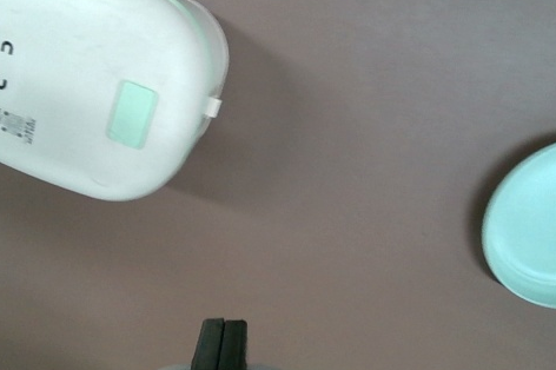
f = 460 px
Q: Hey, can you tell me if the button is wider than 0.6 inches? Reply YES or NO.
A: YES
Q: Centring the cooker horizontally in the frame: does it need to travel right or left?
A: right
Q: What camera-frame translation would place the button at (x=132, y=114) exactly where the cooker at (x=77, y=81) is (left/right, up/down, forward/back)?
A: left 1.5 inches / up 0.9 inches / back 0.3 inches
